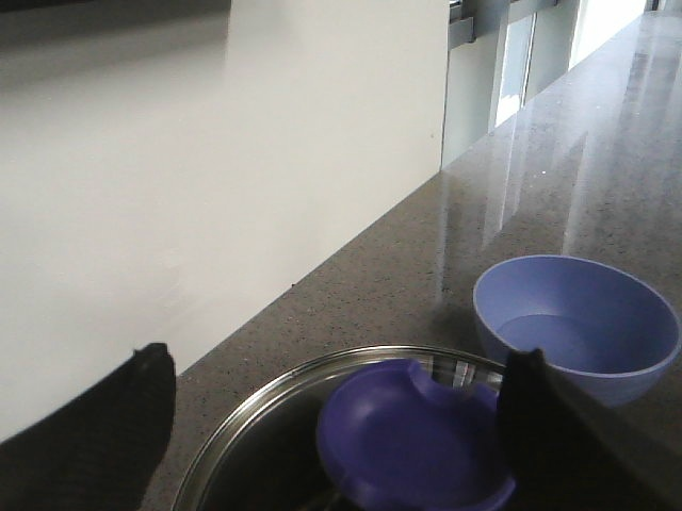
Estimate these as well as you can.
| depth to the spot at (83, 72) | 12.2 inches. |
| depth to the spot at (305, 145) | 19.4 inches. |
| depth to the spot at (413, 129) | 25.9 inches. |
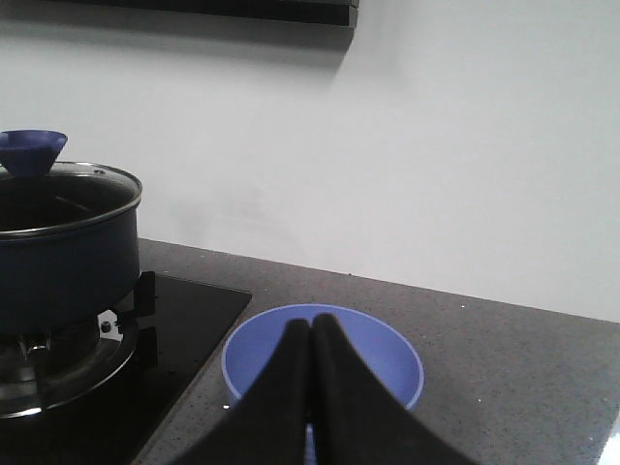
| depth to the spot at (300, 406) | 3.0 inches. |
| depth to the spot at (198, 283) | 22.7 inches. |
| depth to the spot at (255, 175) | 24.6 inches. |
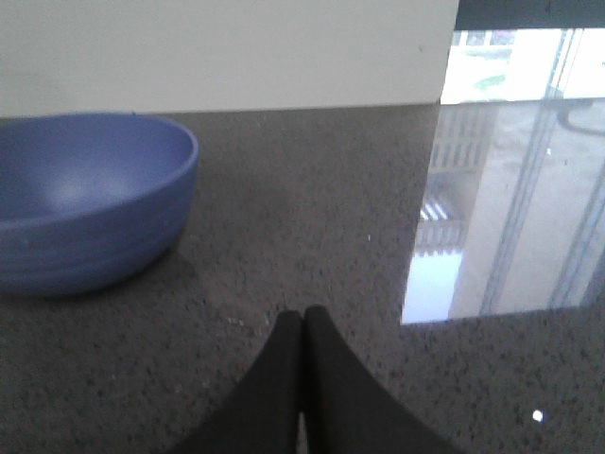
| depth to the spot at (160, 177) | 13.4 inches. |
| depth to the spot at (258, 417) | 2.8 inches. |
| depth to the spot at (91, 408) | 7.9 inches. |
